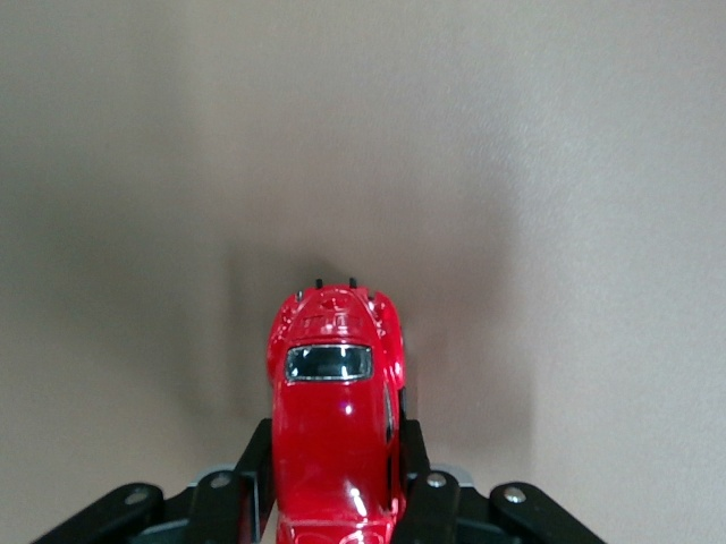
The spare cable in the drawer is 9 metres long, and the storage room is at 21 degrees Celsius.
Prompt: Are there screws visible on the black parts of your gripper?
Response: Yes, there are silver screws on the black parts.

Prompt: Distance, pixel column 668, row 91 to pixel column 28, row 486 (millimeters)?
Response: 291 millimetres

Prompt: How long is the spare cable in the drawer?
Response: The spare cable is 9 metres long.

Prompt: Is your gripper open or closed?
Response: Closed around an object

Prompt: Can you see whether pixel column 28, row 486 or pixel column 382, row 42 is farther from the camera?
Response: pixel column 28, row 486

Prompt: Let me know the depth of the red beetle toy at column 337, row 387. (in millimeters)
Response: 126 millimetres

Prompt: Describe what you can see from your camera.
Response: A shiny red toy car with a rounded body is between two black gripper fingers at the bottom of the view. Behind it is a plain, pale greyish surface with soft shadows on it. Nothing else is in view.

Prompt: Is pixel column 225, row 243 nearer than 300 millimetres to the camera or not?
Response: yes

